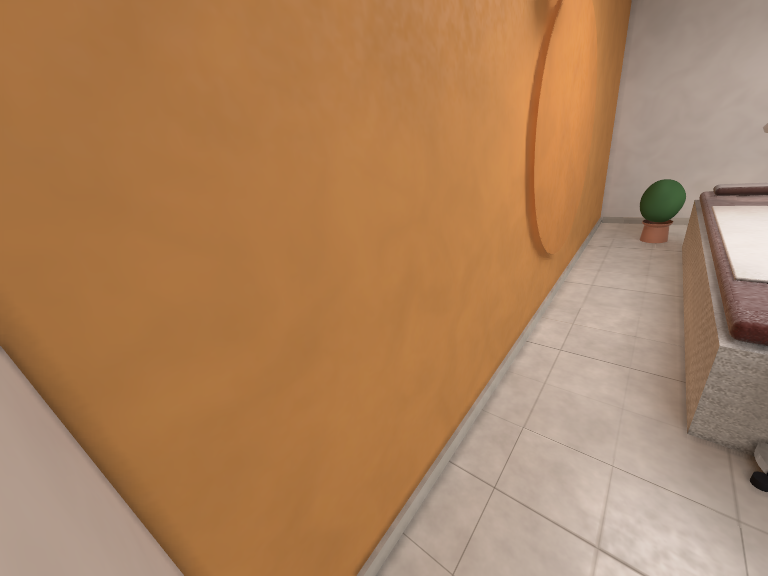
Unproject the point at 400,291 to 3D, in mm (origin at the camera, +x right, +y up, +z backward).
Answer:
(64, -14, -1187)

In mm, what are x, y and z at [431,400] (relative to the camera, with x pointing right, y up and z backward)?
(241, -570, -1541)

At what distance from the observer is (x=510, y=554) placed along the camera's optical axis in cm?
133.4

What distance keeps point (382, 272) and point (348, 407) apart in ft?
1.603

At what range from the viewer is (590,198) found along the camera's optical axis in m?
4.196

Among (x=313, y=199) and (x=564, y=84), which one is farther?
(x=564, y=84)

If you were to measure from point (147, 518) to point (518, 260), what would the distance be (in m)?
2.288

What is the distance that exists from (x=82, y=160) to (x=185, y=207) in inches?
5.98

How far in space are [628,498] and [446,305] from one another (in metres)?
1.268

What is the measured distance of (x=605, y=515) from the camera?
4.637 feet

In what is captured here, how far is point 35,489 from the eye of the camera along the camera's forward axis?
0.294 m

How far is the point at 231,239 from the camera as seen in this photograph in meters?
0.674

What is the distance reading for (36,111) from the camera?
44.0 centimetres

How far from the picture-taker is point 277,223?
0.751m

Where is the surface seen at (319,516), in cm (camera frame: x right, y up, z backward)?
(-22.1, -78.3, -104.3)

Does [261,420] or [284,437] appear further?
[284,437]

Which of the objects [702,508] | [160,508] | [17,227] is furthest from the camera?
[702,508]

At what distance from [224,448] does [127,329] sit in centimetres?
37.3

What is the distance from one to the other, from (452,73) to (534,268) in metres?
1.856

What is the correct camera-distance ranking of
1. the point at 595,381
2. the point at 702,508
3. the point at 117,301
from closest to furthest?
the point at 117,301 < the point at 702,508 < the point at 595,381

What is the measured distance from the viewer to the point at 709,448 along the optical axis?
1616mm

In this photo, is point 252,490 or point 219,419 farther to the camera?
point 252,490

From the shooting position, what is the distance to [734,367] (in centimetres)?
145.7
